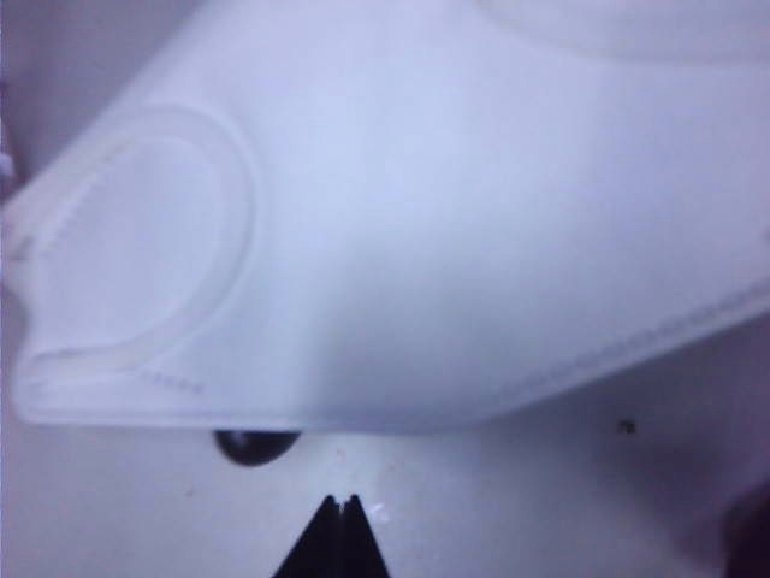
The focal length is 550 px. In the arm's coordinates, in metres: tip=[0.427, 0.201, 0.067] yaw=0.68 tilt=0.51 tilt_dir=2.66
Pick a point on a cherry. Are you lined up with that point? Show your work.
Cherry: at (255, 444)
Spot straight below the gripper: (382, 439)
Error right in the image ~ -0.022 m
Error up in the image ~ 0.005 m
Image right, in the arm's axes = (cos(yaw), sin(yaw)) = (cos(0.68), sin(0.68)) = (0.778, 0.629)
Image up, in the arm's axes = (-sin(yaw), cos(yaw)) = (-0.629, 0.778)
Move = error right * image right + error up * image up = -0.022 * (0.778, 0.629) + 0.005 * (-0.629, 0.778) = (-0.020, -0.010) m
New position = tip + move = (0.427, 0.201) + (-0.020, -0.010) = (0.407, 0.191) m
Length of the move = sqrt((-0.020)**2 + (-0.010)**2) = 0.022 m
Lined up (within 0.02 m)? 0.022 >= 0.02, so no
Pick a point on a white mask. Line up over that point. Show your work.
White mask: at (397, 230)
Spot straight below the gripper: (382, 439)
Error right in the image ~ 0.003 m
Error up in the image ~ 0.048 m
Image right, in the arm's axes = (cos(yaw), sin(yaw)) = (cos(0.68), sin(0.68)) = (0.778, 0.629)
Image up, in the arm's axes = (-sin(yaw), cos(yaw)) = (-0.629, 0.778)
Move = error right * image right + error up * image up = 0.003 * (0.778, 0.629) + 0.048 * (-0.629, 0.778) = (-0.028, 0.039) m
New position = tip + move = (0.427, 0.201) + (-0.028, 0.039) = (0.399, 0.240) m
Length of the move = sqrt((-0.028)**2 + 0.039**2) = 0.048 m
Already lined up (within 0.02 m)? 0.048 >= 0.02, so no
